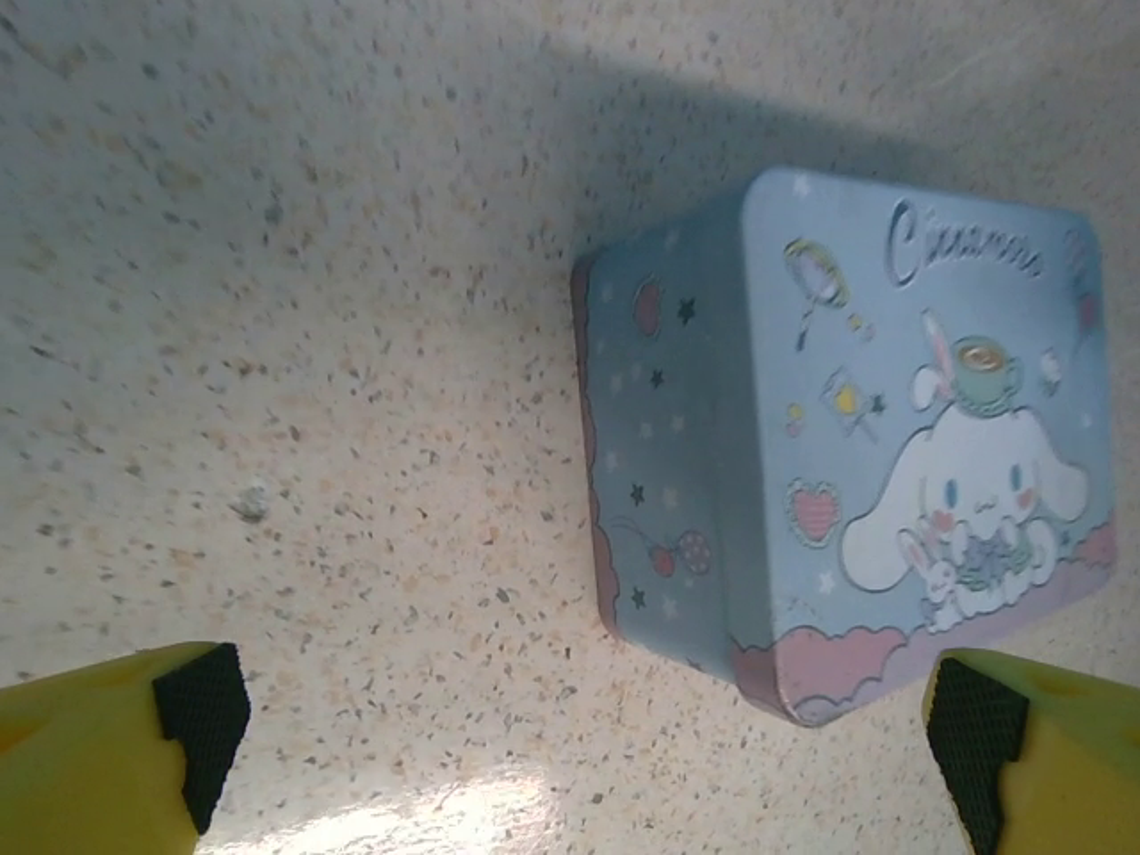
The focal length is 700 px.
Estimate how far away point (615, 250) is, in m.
0.195
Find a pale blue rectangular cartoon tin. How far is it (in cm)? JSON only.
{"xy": [845, 378], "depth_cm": 16.5}
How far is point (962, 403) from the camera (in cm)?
19.1
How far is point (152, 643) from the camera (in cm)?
15.4
